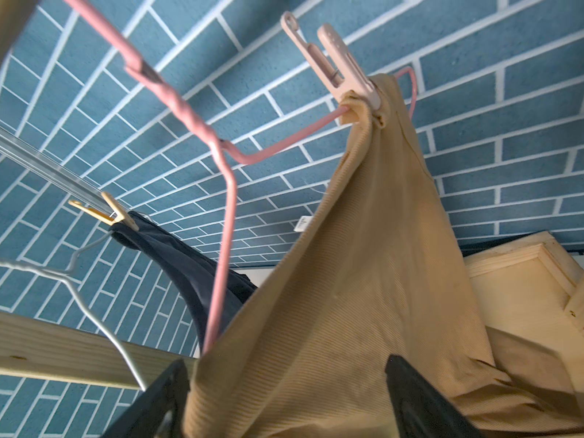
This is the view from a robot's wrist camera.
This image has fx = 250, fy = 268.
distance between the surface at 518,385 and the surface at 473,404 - 0.067 m
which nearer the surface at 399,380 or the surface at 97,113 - the surface at 399,380
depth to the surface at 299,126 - 0.342 m
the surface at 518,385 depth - 0.348 m
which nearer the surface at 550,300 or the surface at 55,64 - the surface at 55,64
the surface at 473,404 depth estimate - 0.345 m
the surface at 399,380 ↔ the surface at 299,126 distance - 0.311 m
